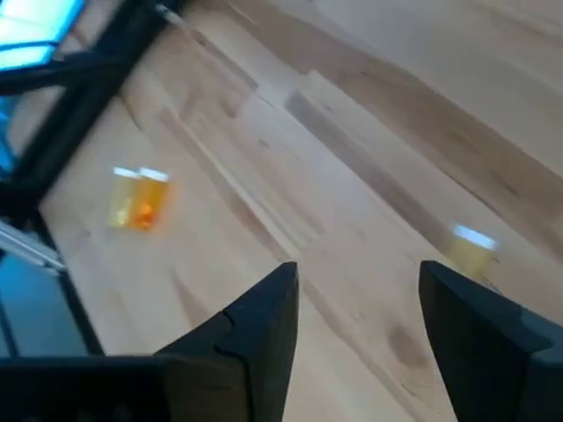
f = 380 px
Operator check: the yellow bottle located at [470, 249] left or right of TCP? It's right for the yellow bottle located at [470, 249].
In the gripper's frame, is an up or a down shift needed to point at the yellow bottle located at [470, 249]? The gripper should go down.
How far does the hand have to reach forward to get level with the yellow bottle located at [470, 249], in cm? I'd say 13.2 cm.
